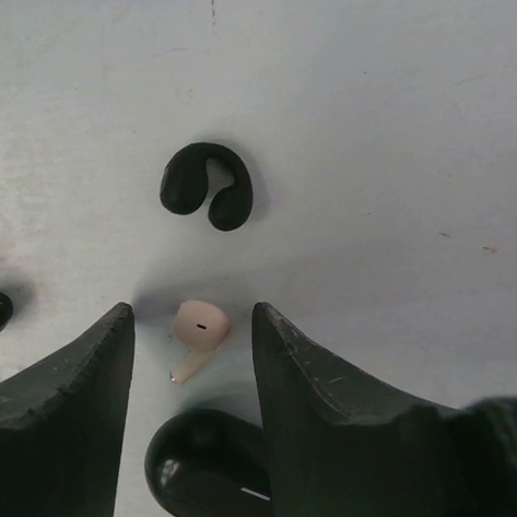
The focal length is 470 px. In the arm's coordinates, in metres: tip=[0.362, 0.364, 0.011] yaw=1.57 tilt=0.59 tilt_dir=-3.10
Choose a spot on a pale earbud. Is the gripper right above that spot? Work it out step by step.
Pale earbud: at (198, 329)
Where the gripper would land: (190, 311)
Error right in the picture ≈ 0.003 m
Error up in the picture ≈ -0.004 m
Picture right, in the arm's axes = (cos(yaw), sin(yaw)) = (cos(1.57), sin(1.57)) = (0.001, 1.000)
Picture up, in the arm's axes = (-sin(yaw), cos(yaw)) = (-1.000, 0.001)
Move = error right × picture right + error up × picture up = 0.003 × (0.001, 1.000) + (-0.004) × (-1.000, 0.001) = (0.004, 0.003) m
Goal = tip + move = (0.362, 0.364) + (0.004, 0.003) = (0.366, 0.367) m
Distance to move = √(0.004² + 0.003²) = 0.005 m
Lined up (within 0.02 m)? 0.005 < 0.02, so yes
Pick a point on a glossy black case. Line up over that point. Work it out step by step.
Glossy black case: at (206, 472)
Where the gripper would land: (190, 311)
Error right in the picture ≈ 0.005 m
Error up in the picture ≈ -0.047 m
Picture right, in the arm's axes = (cos(yaw), sin(yaw)) = (cos(1.57), sin(1.57)) = (0.001, 1.000)
Picture up, in the arm's axes = (-sin(yaw), cos(yaw)) = (-1.000, 0.001)
Move = error right × picture right + error up × picture up = 0.005 × (0.001, 1.000) + (-0.047) × (-1.000, 0.001) = (0.047, 0.005) m
Goal = tip + move = (0.362, 0.364) + (0.047, 0.005) = (0.409, 0.369) m
Distance to move = √(0.047² + 0.005²) = 0.047 m
Lined up already (within 0.02 m)? 0.047 ≥ 0.02, so no
